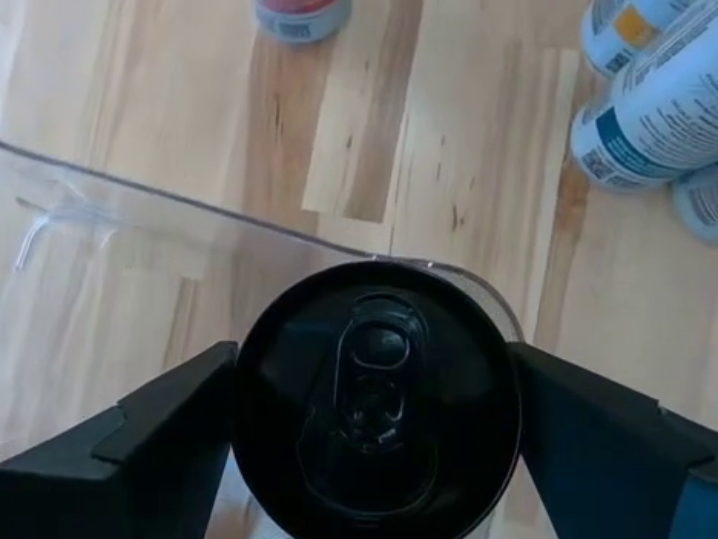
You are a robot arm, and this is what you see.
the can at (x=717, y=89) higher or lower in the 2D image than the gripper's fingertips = higher
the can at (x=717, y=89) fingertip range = 15cm
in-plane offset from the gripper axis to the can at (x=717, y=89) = 12cm to the right / 6cm up
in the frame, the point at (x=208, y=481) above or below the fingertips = below
